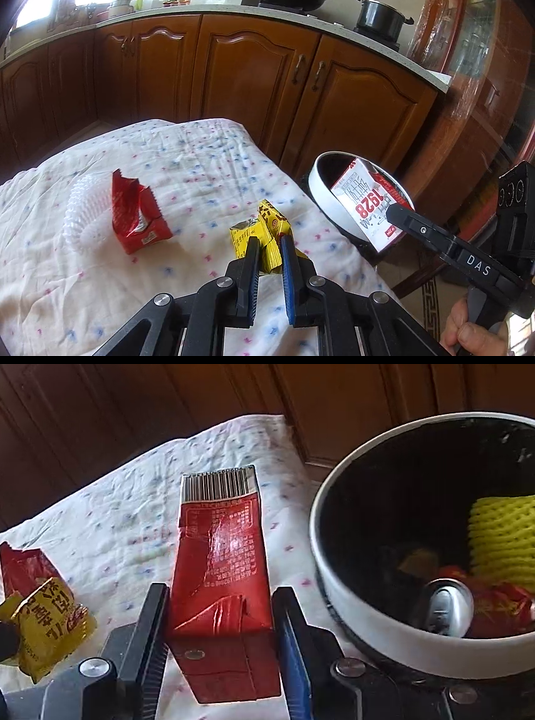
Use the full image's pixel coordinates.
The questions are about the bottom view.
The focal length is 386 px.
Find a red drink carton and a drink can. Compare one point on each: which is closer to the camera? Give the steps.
Red drink carton: pixel (223, 592), depth ≈ 11.2 cm
Drink can: pixel (448, 608), depth ≈ 17.3 cm
Compare the depths: 11.2 < 17.3
Closer to the camera: red drink carton
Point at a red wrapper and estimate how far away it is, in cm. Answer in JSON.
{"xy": [502, 611], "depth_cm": 17.6}
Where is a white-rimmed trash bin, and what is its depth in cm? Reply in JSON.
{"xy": [417, 648], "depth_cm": 13.3}
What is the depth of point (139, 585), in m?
0.28
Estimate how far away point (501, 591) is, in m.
0.19
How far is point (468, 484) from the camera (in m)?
0.25
